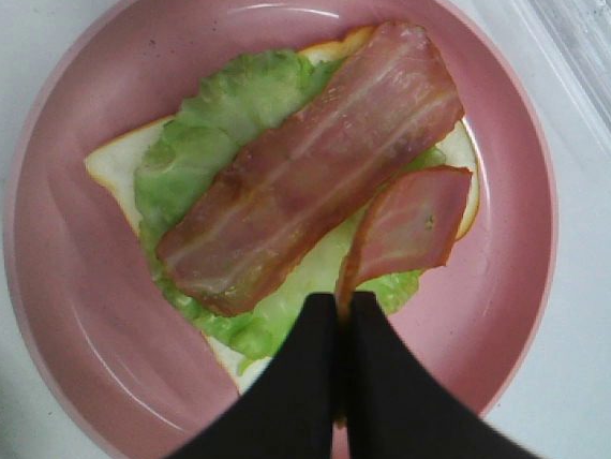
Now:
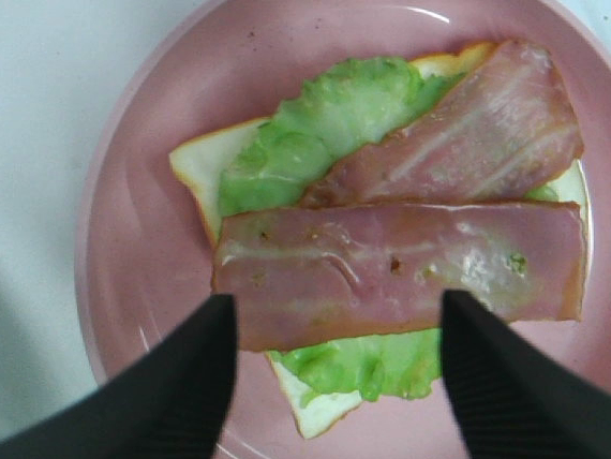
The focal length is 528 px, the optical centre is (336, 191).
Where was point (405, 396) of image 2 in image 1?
hidden
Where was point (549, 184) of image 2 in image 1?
[437, 145]
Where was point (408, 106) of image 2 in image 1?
[302, 92]
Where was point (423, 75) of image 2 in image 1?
[313, 62]
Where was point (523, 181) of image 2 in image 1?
[413, 145]
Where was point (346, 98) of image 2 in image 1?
[243, 90]
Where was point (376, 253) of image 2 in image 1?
[287, 226]
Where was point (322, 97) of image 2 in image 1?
[219, 92]
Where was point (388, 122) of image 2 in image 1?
[285, 108]
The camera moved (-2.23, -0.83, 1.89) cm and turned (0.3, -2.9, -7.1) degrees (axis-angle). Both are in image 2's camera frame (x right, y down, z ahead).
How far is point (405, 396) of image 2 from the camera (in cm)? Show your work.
Match in image 1: hidden, so can't triangulate
Depth by eye ≈ 18.1 cm
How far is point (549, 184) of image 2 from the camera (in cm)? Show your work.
Match in image 1: (437, 145)
Lens distortion: small
Corrected for the turn = (437, 145) rotated by (-0.3, 2.9, 7.1) degrees = (470, 162)
Parallax in x = 470 − 549 = -79 px
Pixels from centre = 470 − 336 = 134 px
Depth = (focal length × move right − pixels from centre × move ahead) ÷ parallax = (528 × (-2.23) − 134 × 1.89) ÷ (-79) = (-1177.44 − 253.26) ÷ (-79) = -1430.7 ÷ (-79) = 18.1 cm
